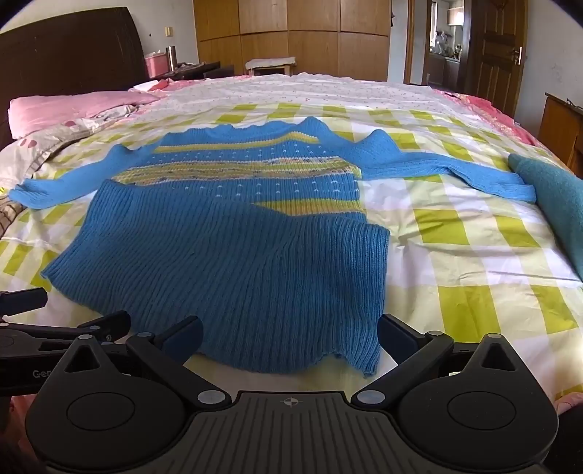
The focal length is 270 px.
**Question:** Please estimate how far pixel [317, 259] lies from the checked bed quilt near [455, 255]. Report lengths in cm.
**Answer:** 14.0 centimeters.

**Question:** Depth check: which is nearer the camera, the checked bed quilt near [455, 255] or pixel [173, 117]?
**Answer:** The checked bed quilt near [455, 255].

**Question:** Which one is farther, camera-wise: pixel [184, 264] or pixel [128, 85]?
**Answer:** Pixel [128, 85].

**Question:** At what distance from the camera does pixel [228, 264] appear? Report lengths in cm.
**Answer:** 21.6 centimeters.

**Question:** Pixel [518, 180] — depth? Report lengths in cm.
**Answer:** 33.3 centimeters.

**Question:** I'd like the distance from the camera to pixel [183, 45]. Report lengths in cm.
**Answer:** 166.9 centimeters.

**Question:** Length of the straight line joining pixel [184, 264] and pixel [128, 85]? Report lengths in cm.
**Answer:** 152.6 centimeters.

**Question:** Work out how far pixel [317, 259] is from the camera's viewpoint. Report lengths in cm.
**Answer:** 20.0 centimeters.

